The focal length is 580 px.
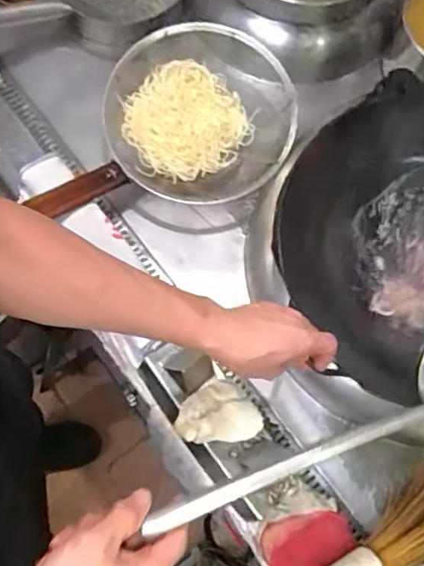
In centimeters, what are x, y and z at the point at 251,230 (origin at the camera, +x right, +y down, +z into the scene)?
(6.0, -8.1, 92.0)

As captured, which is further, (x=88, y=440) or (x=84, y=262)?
(x=88, y=440)

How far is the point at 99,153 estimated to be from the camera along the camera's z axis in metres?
0.911

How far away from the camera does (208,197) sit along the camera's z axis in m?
0.876

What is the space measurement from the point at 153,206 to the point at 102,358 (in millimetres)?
684

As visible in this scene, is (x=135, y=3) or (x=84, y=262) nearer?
(x=84, y=262)

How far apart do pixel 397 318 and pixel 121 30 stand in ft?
2.079

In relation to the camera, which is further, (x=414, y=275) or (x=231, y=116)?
(x=231, y=116)

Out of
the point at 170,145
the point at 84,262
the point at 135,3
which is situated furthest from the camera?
the point at 135,3

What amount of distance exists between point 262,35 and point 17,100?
420 millimetres

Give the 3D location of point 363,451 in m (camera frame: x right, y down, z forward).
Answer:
(0.225, 0.252, 0.872)

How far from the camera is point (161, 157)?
0.900 m

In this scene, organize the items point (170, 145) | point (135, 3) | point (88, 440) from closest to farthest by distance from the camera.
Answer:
1. point (170, 145)
2. point (135, 3)
3. point (88, 440)

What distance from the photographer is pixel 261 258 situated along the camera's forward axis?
0.922 metres

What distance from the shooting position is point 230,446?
754mm

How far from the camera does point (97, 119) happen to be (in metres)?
0.927

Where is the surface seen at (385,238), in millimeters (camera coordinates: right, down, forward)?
(247, -62, 858)

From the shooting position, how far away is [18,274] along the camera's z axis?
1.538 feet

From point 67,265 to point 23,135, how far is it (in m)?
0.474

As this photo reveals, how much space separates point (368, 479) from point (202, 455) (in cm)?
28.4

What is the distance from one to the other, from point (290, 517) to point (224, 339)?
0.292 m

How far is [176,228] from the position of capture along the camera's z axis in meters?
0.928

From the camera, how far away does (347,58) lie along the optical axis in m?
1.040
